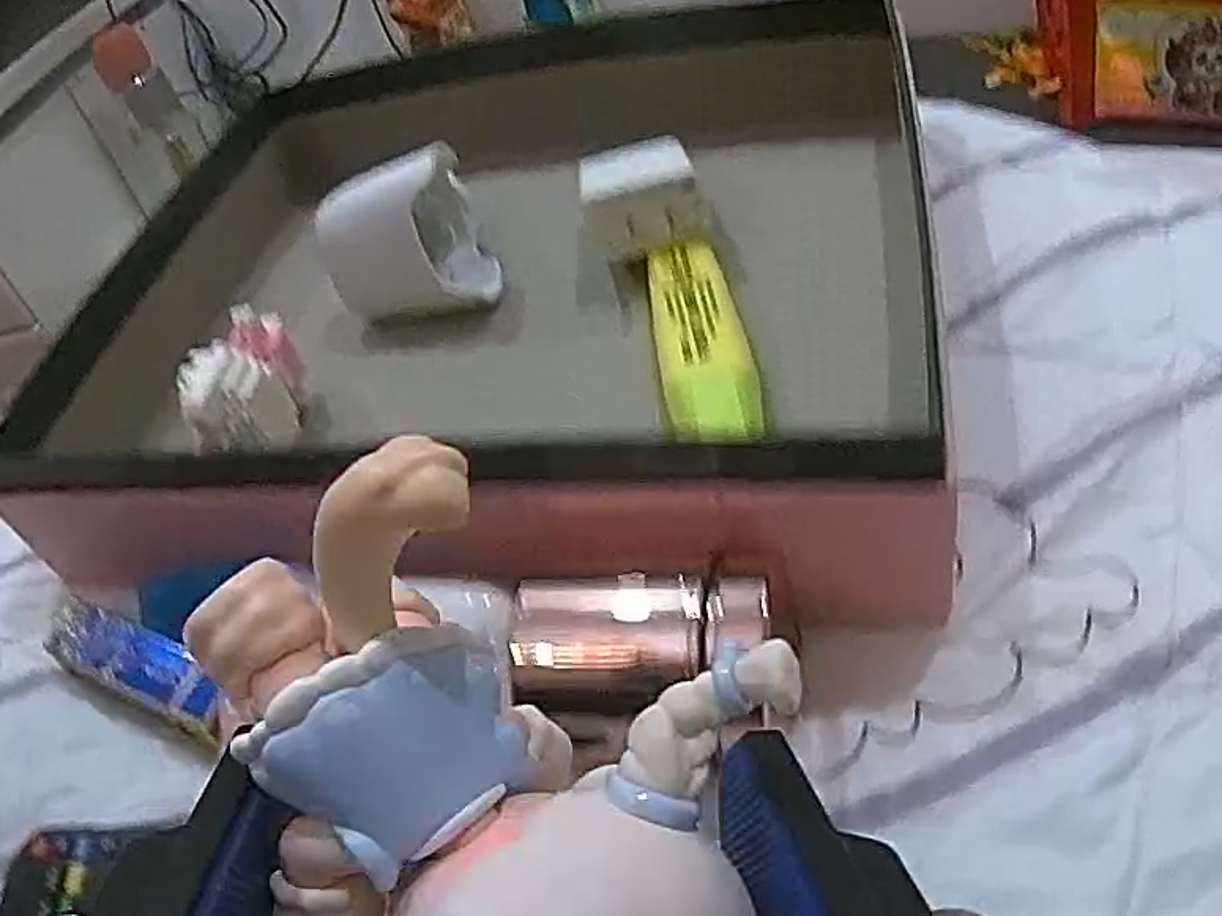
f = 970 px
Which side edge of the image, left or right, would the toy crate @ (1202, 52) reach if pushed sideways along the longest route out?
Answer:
left
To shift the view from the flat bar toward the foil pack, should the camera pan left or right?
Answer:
left
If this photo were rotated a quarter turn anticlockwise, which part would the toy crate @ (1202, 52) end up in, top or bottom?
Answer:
top
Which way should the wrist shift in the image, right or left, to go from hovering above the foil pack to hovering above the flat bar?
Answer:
right
